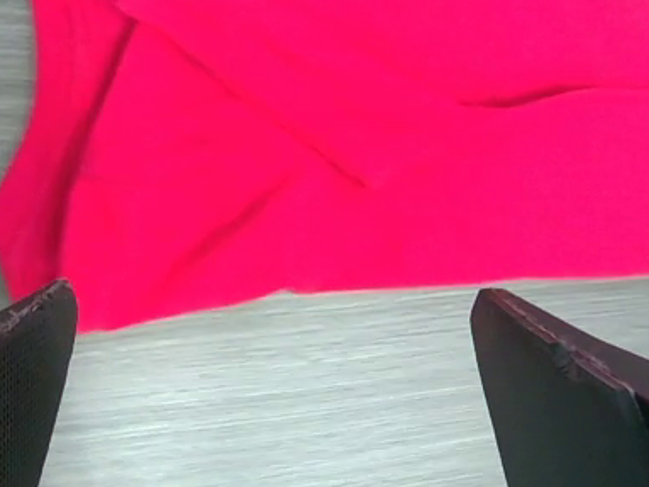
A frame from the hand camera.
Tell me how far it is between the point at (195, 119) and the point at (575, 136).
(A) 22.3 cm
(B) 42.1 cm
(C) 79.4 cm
A
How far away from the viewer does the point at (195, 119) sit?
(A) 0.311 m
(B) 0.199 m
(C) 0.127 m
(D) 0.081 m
A
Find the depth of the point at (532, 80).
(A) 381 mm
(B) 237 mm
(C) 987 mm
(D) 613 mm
A
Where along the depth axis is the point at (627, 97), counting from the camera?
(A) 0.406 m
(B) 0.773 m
A
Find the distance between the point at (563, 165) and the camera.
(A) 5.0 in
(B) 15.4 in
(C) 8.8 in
B
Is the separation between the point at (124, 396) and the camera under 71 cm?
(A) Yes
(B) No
A
